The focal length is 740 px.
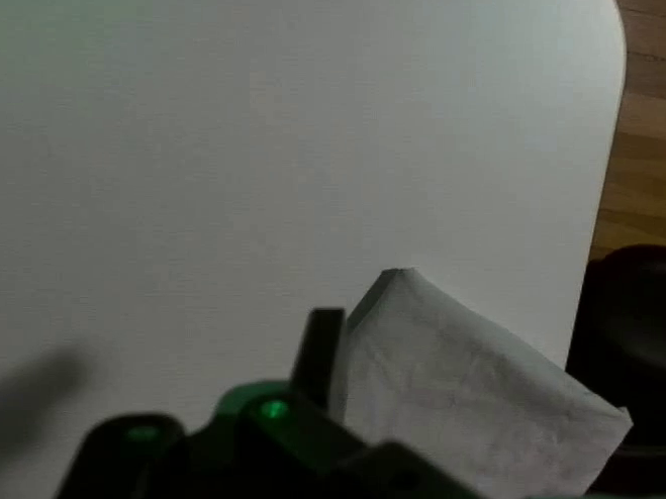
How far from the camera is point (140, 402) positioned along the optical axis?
44.7 centimetres

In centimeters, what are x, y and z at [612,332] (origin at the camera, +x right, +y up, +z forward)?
(20.6, -6.2, 53.0)

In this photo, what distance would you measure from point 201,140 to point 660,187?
40.01 inches

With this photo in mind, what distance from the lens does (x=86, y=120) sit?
1.366ft

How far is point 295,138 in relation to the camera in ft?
1.393

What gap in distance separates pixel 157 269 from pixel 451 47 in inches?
8.27

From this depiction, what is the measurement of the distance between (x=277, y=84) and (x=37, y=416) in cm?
23.6

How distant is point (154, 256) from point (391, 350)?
0.146 m

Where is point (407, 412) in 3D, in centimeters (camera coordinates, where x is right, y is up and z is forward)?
(4.5, -9.8, 43.9)

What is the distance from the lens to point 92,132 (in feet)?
1.370

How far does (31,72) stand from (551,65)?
28.7cm

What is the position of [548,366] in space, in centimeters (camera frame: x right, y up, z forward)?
(12.9, -7.0, 43.2)

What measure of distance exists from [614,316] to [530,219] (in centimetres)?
13.8

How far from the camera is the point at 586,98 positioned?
0.431 m

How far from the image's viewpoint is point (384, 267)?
1.450 ft

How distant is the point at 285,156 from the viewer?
0.426 meters

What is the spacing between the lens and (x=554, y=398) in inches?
16.89

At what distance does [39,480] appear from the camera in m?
0.453
